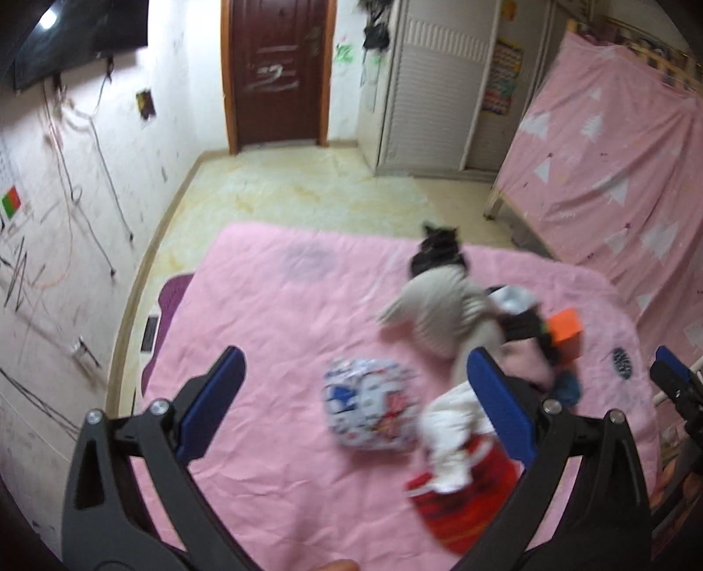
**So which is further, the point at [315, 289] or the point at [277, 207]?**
The point at [277, 207].

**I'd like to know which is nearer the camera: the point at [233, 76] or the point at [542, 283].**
The point at [542, 283].

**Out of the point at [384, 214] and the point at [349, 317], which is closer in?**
The point at [349, 317].

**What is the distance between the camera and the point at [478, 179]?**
Roughly 214 cm.

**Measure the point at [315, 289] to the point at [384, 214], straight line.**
Roughly 146 cm.

